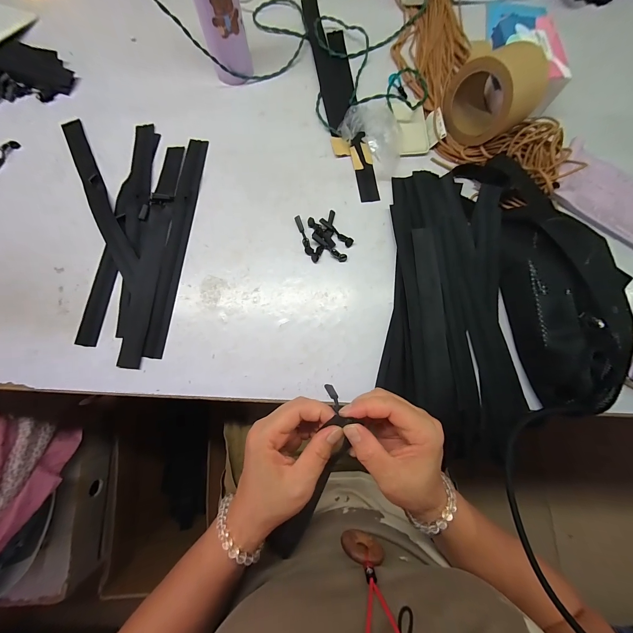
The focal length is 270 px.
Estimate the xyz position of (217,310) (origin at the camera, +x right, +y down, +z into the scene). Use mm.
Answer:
(-143, -9, 390)

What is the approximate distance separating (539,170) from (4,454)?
0.997 meters

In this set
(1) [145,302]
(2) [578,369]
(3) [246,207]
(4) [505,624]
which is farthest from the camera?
(3) [246,207]

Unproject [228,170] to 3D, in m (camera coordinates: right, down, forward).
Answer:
(-0.143, -0.237, 0.440)

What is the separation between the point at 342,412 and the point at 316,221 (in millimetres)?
292

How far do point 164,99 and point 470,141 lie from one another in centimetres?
51.2

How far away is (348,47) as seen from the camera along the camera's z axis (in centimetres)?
49.3

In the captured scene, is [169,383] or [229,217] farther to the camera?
[229,217]

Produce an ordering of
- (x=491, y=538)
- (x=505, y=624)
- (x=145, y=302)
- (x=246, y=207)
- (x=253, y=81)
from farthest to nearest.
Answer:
(x=253, y=81), (x=246, y=207), (x=145, y=302), (x=491, y=538), (x=505, y=624)

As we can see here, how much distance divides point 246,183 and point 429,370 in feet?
1.306

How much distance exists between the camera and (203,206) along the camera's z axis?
422 mm

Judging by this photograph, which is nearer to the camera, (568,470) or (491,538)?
(491,538)

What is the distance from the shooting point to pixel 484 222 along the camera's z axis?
39.6 cm

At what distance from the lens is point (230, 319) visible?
0.388 meters

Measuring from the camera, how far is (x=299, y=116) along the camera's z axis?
0.459 m

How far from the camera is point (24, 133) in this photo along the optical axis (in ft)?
1.455

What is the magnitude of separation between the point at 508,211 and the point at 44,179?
71.8 centimetres

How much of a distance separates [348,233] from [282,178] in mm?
145

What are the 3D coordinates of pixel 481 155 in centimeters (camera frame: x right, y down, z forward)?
(25.8, -25.2, 42.4)

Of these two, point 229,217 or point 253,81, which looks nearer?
point 229,217

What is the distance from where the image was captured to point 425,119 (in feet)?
1.476

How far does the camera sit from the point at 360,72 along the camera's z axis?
0.471 m

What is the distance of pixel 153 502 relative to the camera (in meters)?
0.855
